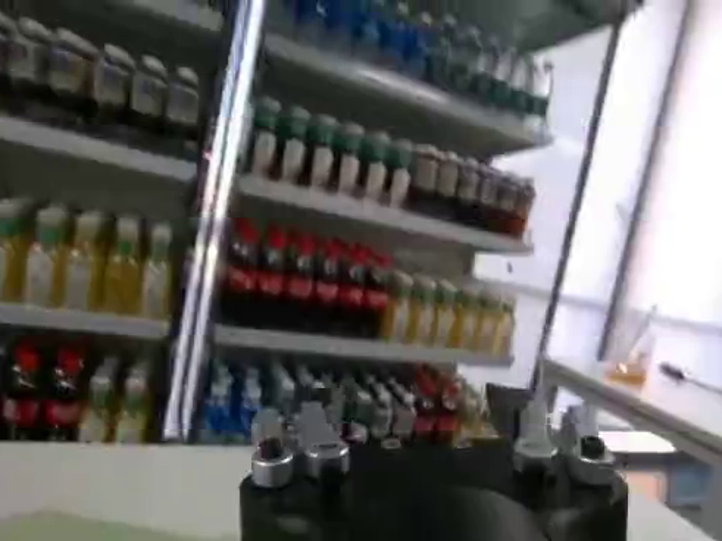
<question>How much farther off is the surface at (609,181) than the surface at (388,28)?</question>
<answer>Roughly 3.6 ft farther from the camera.</answer>
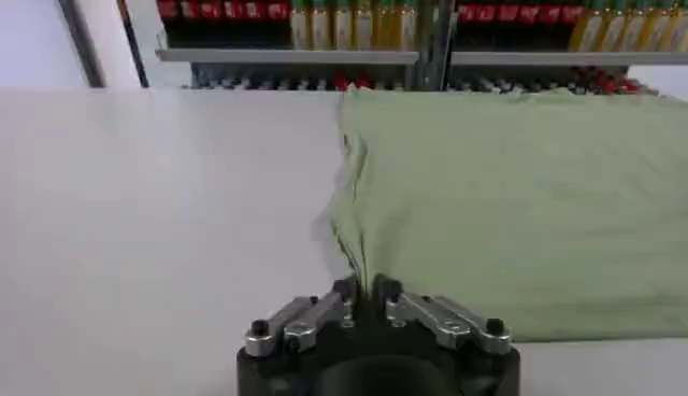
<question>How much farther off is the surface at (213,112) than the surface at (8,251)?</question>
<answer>Roughly 0.7 ft farther from the camera.</answer>
